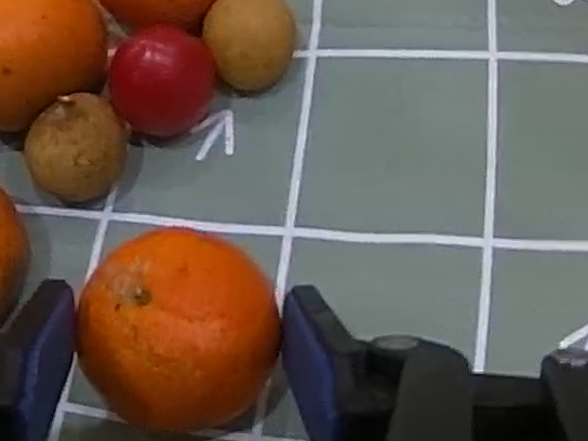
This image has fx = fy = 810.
Does the small red fruit @ 160,74 stretch wider than 0.05m? True or false?
False.
